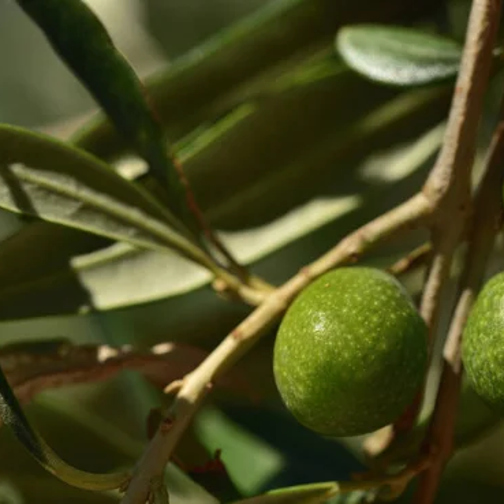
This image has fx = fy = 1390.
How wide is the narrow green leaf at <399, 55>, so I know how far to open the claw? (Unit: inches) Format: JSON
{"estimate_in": 0.3}
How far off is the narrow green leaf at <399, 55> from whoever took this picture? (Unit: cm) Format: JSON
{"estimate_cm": 17.5}
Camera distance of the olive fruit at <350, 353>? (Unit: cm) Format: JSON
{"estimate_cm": 14.6}
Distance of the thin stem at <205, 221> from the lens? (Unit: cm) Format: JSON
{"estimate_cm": 17.7}
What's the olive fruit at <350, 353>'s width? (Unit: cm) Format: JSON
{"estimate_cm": 1.6}
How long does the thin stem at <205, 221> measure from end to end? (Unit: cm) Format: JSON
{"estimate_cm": 2.0}
